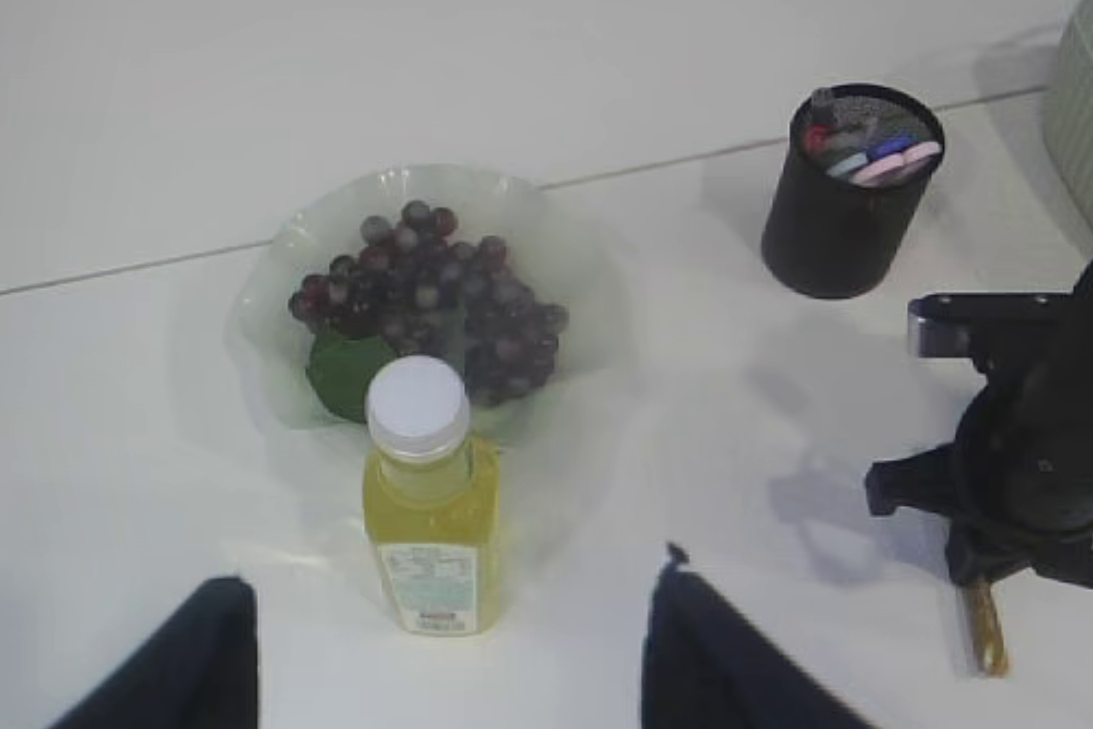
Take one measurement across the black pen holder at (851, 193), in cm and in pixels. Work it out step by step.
Physical size ≈ 8.1 cm
Edge pixels: (786, 160), (911, 222)
Size in pixels = √((911 - 786)² + (222 - 160)²) = 140 px
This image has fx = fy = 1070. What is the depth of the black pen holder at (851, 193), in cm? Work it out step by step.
Depth = focal length · physical size / size in pixels = 1070 · 8.1 / 140 = 61.9 cm
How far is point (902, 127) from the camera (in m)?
0.600
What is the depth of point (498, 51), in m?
0.812
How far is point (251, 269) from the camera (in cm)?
71.9
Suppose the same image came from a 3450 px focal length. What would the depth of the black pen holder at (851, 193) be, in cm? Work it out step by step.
Depth = focal length · physical size / size in pixels = 3450 · 8.1 / 140 = 199.6 cm
